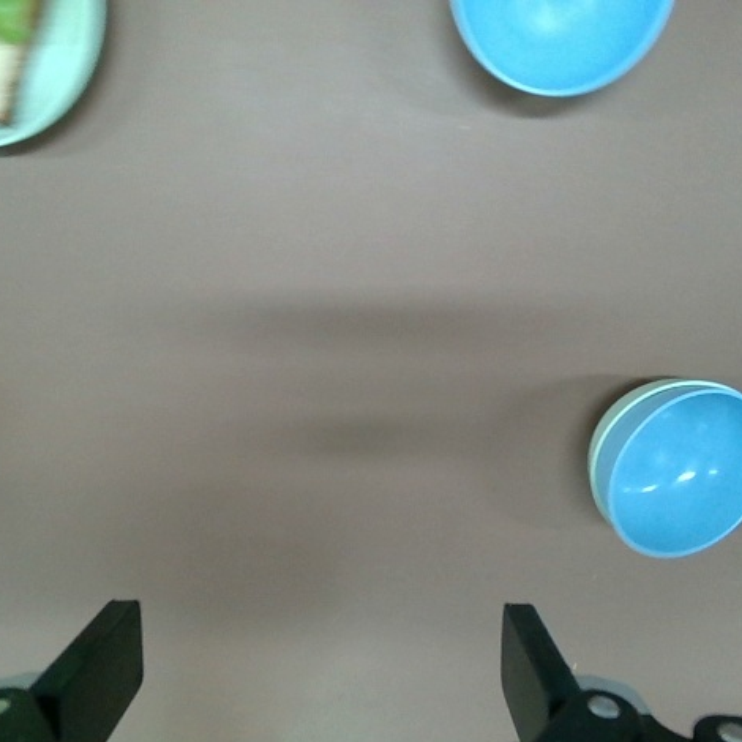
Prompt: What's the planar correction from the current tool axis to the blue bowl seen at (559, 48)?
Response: Right 14.3 centimetres and up 26.8 centimetres.

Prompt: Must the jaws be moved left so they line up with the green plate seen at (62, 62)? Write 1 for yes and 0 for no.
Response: 1

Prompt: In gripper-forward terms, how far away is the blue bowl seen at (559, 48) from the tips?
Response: About 27.2 centimetres.

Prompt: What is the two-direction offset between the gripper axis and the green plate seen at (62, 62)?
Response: Left 19.8 centimetres and up 26.2 centimetres.

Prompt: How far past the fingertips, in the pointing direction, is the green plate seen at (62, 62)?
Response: About 27.7 centimetres.

